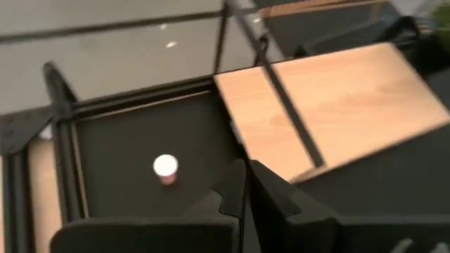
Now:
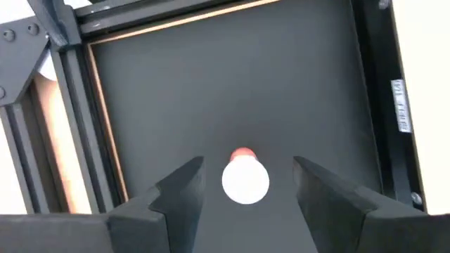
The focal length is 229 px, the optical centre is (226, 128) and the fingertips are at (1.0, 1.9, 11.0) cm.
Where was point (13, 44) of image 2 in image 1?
[27, 120]
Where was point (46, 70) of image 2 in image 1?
[44, 134]
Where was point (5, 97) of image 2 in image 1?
[13, 148]
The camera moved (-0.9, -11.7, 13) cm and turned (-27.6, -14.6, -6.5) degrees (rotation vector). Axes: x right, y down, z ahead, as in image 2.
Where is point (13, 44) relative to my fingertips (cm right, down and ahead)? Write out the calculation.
Same point in image 1: (27, 120)
Lens distortion: small
Without the rotation = (27, 120) rotated by (27.6, 14.6, 6.5) degrees = (100, -10)
Shift in x = 100 - 13 = 87 px
Pixels from centre = 100 - 226 = -126 px
Depth = (focal length * move right - pixels from centre * move ahead) / shift = (229 * (-0.9) - (-126) * 13) / 87 = (-206.1 - (-1638)) / 87 = 1431.9 / 87 = 16.5 cm
Right of the camera ~ -15.6 cm
Down from the camera ~ -6.1 cm
Offset = (right, down, depth) - fingertips = (-15.6, -6.1, 16.5) - (1.0, 1.9, 11.0) = (-16.6, -8.0, 5.5) cm
Would closing now pinch that exact spot? no
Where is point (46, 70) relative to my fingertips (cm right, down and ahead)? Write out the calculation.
Same point in image 1: (44, 134)
Lens distortion: small
Without the rotation = (44, 134) rotated by (27.6, 14.6, 6.5) degrees = (116, 6)
Shift in x = 116 - 46 = 70 px
Pixels from centre = 116 - 226 = -110 px
Depth = (focal length * move right - pixels from centre * move ahead) / shift = (229 * (-0.9) - (-110) * 13) / 70 = (-206.1 - (-1430)) / 70 = 1223.9 / 70 = 17.5 cm
Right of the camera ~ -14.1 cm
Down from the camera ~ -4.5 cm
Offset = (right, down, depth) - fingertips = (-14.1, -4.5, 17.5) - (1.0, 1.9, 11.0) = (-15.1, -6.4, 6.5) cm
Would closing now pinch that exact spot? no
